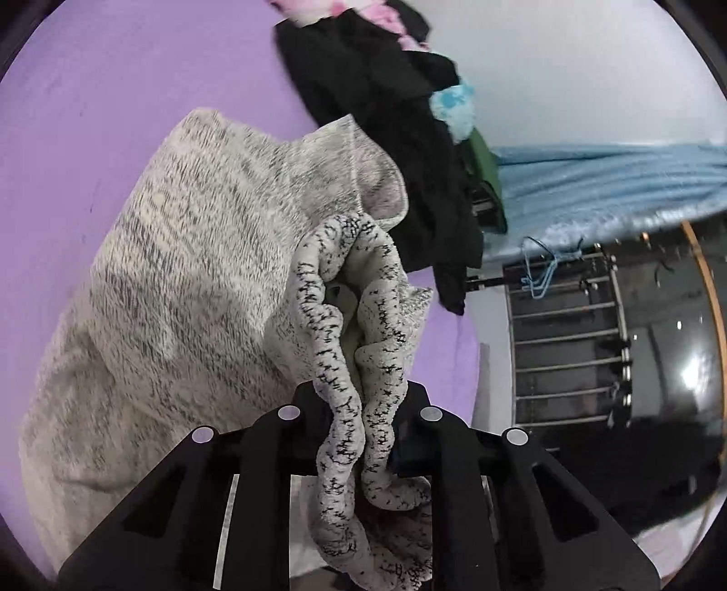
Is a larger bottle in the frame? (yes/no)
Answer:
No
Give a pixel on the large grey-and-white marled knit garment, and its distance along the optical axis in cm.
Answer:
191,273, 19cm
